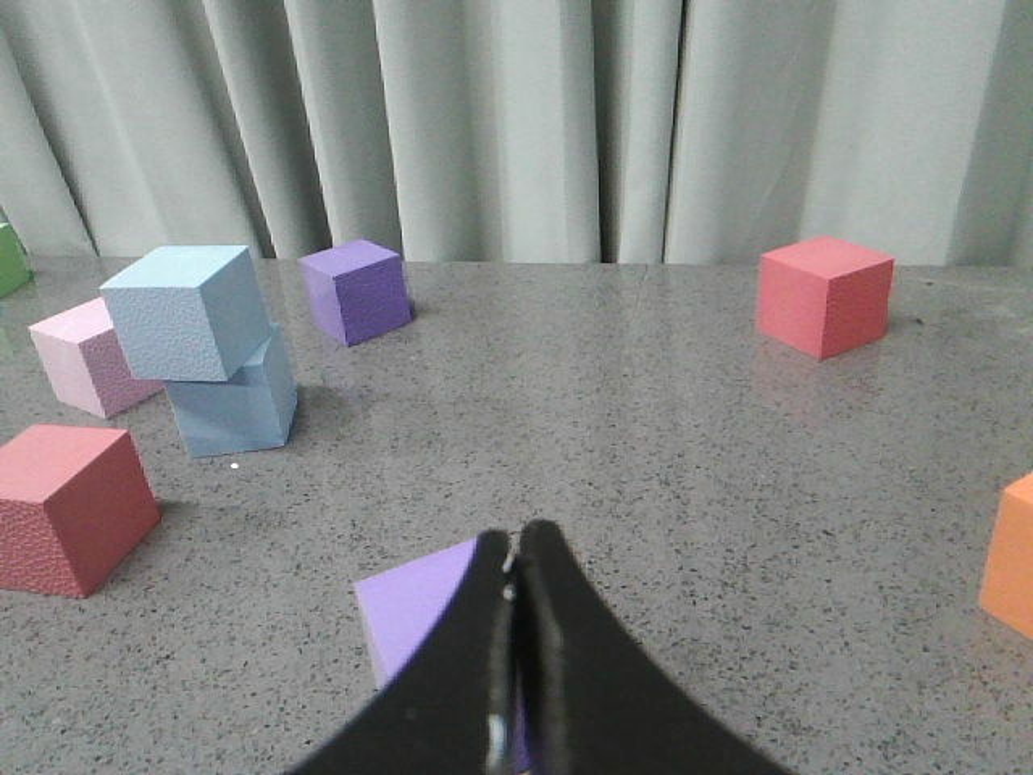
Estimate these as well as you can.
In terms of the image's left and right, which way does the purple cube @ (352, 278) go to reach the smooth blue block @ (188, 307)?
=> Left.
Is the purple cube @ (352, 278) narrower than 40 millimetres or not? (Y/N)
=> N.
